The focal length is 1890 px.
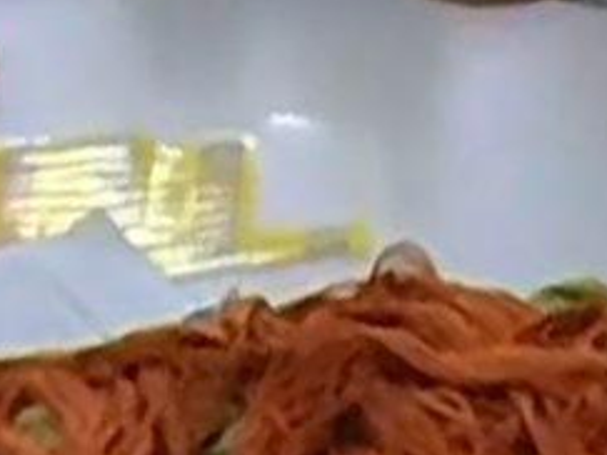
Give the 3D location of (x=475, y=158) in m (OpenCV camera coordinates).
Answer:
(0.105, -0.042, 1.148)

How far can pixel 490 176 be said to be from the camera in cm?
118.9

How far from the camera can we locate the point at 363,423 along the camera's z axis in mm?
663

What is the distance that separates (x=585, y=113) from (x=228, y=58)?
223 millimetres

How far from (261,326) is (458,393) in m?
0.083

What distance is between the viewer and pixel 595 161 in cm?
115.3

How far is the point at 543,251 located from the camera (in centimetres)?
120.9

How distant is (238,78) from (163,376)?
515mm

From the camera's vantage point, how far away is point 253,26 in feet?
3.780

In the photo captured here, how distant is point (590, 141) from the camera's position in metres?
1.143

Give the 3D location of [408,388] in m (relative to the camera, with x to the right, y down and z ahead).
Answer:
(0.037, 0.057, 0.667)

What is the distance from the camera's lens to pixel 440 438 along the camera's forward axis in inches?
25.17

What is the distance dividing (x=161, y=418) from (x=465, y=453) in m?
0.112

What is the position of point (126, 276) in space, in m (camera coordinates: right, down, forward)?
(-0.074, 0.021, 0.818)

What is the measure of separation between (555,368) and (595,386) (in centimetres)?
2.5

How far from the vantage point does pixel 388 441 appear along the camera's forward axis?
65.3cm

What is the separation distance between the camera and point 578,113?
3.719 ft
